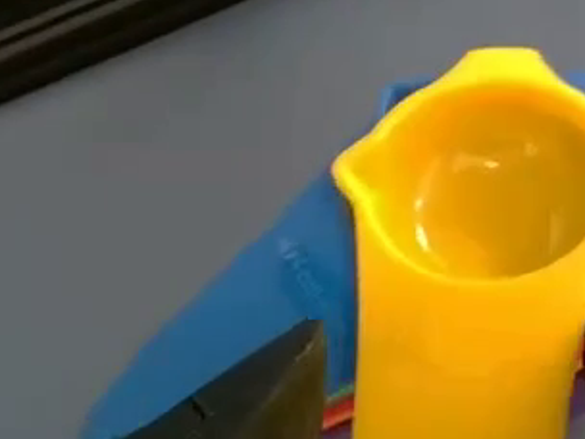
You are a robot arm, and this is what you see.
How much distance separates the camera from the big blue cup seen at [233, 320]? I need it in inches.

5.6 in.

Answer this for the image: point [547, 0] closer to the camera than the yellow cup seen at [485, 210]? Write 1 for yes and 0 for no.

0

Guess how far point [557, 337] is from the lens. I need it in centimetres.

10.4 cm.

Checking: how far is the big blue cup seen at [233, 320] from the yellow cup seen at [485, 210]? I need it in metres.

0.060 m.

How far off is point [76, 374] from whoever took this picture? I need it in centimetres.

21.4 cm.

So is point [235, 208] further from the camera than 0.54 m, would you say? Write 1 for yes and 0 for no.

0

